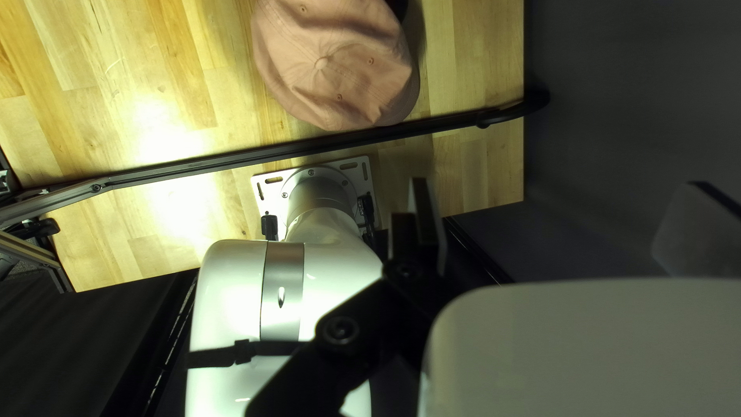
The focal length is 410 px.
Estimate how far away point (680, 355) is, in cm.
6.3
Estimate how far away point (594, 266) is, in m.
0.60
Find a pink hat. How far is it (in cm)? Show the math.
Pixel: (333, 60)
Edge pixels: (256, 65), (415, 65)
Span in pixels = 415 - 256 = 159 px
True span: about 19.0 cm
Depth = focal length * true span / span in pixels = 410 * 19.0 / 159 = 49.0 cm
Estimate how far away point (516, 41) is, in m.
0.64
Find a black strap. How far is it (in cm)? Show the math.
Pixel: (212, 358)
Edge pixels: (188, 361), (297, 341)
Span in pixels = sqrt((297 - 188)^2 + (361 - 341)^2) = 111 px
True span: about 9.6 cm
Depth = focal length * true span / span in pixels = 410 * 9.6 / 111 = 35.5 cm
